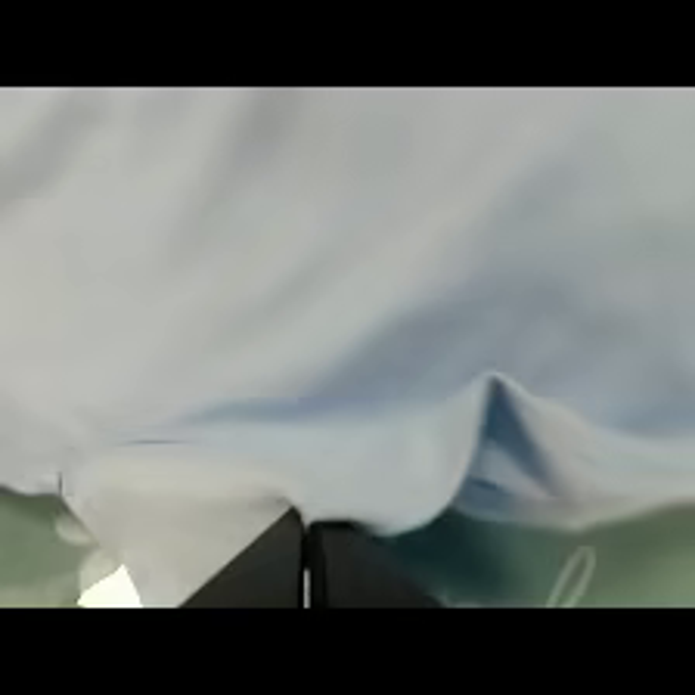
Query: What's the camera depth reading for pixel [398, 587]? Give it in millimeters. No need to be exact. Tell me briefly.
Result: The camera is 140 millimeters from pixel [398, 587].
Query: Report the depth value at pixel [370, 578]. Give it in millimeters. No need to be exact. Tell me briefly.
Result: It's about 143 millimeters away.
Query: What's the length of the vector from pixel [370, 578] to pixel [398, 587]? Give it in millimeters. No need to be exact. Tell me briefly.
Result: I get 6 millimeters.
